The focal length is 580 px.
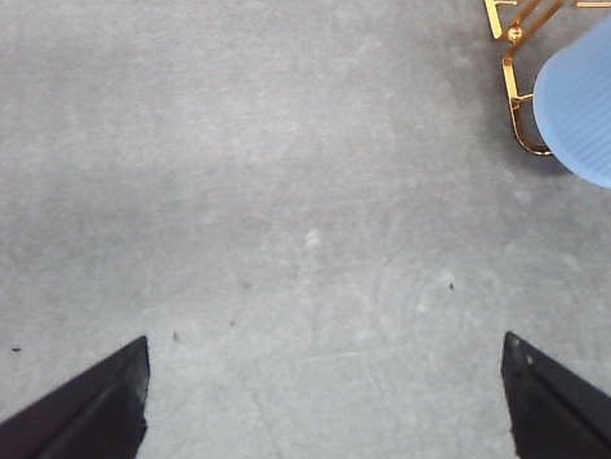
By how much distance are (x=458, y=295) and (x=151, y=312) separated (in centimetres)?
16.2

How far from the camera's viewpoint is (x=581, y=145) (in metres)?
0.280

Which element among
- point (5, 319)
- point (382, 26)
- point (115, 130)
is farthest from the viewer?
point (382, 26)

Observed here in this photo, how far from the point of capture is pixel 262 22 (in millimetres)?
341

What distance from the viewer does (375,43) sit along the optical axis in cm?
34.7

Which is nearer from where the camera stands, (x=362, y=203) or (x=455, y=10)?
(x=362, y=203)

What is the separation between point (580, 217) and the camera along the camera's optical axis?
0.337 m

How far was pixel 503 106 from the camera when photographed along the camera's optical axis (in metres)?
0.347

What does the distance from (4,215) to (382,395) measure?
0.211m

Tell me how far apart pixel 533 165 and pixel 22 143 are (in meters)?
0.283

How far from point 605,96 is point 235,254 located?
0.194 meters

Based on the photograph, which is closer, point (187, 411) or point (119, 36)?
point (187, 411)

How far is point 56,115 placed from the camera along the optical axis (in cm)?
31.5

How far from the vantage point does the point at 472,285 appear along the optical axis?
320 mm

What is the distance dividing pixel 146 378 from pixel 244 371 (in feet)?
0.599

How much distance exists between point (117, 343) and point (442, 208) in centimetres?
18.6

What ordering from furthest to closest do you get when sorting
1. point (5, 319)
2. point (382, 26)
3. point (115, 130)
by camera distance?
1. point (382, 26)
2. point (115, 130)
3. point (5, 319)

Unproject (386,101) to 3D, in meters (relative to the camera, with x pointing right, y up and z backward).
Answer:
(0.047, 0.075, -0.339)

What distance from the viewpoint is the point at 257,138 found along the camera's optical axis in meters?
0.325

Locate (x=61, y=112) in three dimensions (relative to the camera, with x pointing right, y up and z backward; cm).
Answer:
(-12.9, 6.2, -31.6)

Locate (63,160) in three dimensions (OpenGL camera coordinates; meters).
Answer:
(-0.126, 0.036, -0.310)

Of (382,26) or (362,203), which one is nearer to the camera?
(362,203)

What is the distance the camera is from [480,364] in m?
0.311
